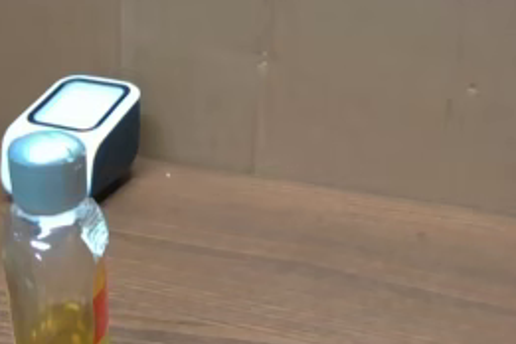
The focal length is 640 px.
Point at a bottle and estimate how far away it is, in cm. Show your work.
Position in the image: (56, 222)
Opposite edges: (10, 306), (105, 302)
Apparent size = √((105 − 10)² + (306 − 302)²) = 95 px
True size ≈ 3.9 cm
Distance = focal length × true size / apparent size = 640 × 3.9 / 95 = 26.3 cm
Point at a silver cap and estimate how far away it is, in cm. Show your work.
Position in the image: (46, 153)
Opposite edges: (45, 131), (51, 211)
Apparent size = √((51 − 45)² + (211 − 131)²) = 80 px
True size ≈ 3.3 cm
Distance = focal length × true size / apparent size = 640 × 3.3 / 80 = 26.4 cm
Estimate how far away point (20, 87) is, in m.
0.699
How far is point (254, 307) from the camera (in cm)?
44.6
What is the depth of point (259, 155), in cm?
64.9
